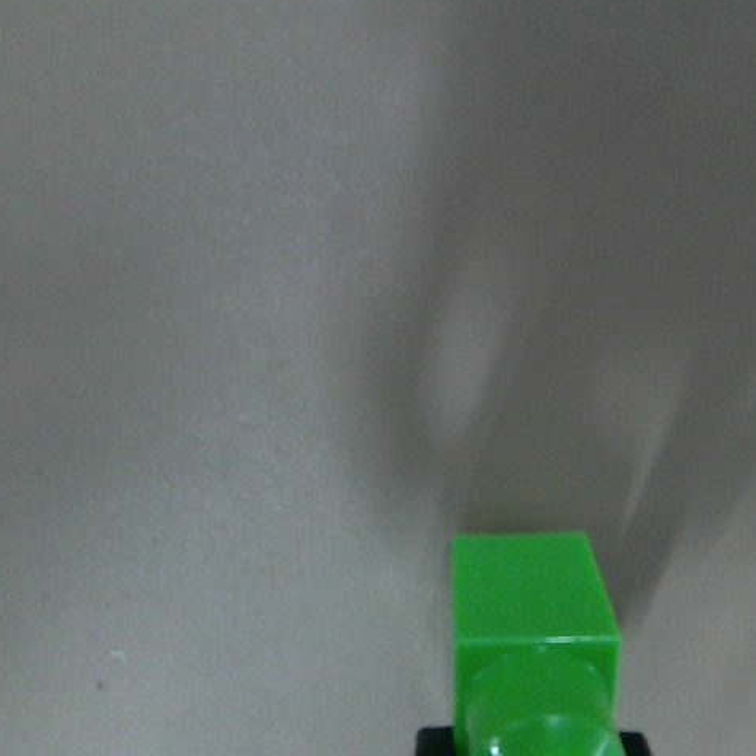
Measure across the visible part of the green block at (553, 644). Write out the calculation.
True size ≈ 2.9 cm
Endpoints: (455, 645), (620, 644)
Apparent size = sqrt((620 - 455)^2 + (645 - 644)^2) = 165 px
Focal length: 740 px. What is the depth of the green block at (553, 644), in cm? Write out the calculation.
Depth = focal length * true size / apparent size = 740 * 2.9 / 165 = 13.0 cm
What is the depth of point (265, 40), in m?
0.14
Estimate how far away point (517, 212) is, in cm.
15.0
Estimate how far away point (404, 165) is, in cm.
14.6
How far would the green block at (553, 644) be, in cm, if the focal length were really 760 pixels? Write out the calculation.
Depth = focal length * true size / apparent size = 760 * 2.9 / 165 = 13.4 cm
